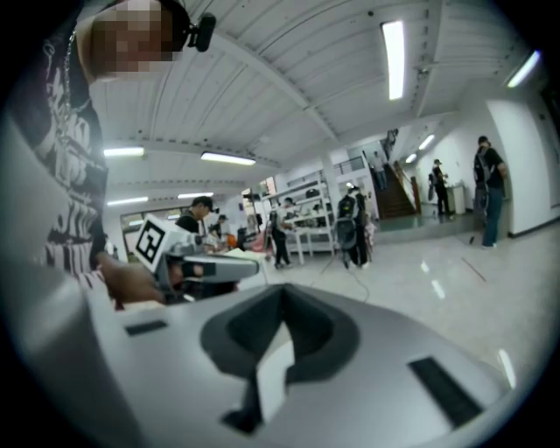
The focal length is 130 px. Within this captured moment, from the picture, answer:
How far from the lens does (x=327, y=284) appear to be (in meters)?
1.843

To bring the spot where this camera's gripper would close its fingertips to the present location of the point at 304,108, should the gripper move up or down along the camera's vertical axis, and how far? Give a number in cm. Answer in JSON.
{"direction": "up", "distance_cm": 177.3}

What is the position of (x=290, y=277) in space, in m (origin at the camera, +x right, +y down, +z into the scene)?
(0.144, 1.082, 2.362)

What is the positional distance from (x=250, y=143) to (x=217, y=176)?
1.942 metres

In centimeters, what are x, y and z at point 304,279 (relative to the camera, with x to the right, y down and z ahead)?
(36.6, 104.2, 218.9)

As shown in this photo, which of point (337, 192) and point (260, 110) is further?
point (337, 192)

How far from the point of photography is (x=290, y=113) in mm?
1963

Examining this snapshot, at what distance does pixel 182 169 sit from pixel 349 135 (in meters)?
4.366

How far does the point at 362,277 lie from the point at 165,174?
4.938 m

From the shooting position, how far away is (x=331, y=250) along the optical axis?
9.846 feet

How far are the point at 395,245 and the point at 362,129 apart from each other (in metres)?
2.847

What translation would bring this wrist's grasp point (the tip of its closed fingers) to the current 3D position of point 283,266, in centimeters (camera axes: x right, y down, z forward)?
(0.1, 100.3, 282.1)

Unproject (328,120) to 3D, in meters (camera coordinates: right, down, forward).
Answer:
(0.951, -2.112, 2.290)

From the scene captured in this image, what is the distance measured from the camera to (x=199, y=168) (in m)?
3.080

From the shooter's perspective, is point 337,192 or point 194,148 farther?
point 337,192

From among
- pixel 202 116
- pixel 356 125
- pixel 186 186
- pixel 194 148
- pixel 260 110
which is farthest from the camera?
pixel 186 186

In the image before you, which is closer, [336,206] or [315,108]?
[315,108]

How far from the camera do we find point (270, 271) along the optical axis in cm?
285.4

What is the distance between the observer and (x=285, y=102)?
1694 millimetres

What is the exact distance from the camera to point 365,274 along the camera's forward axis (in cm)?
180.1

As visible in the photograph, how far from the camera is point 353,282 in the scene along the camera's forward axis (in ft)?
5.602

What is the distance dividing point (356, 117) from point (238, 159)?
275.4 centimetres

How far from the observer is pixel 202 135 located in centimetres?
193.8

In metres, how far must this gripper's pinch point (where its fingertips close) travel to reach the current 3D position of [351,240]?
2.009

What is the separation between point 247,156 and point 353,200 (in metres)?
2.778

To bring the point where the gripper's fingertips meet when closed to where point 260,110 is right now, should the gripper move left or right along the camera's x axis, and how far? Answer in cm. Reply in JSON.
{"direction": "left", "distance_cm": 37.1}

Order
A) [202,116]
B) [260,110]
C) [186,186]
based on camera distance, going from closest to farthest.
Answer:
[202,116], [260,110], [186,186]
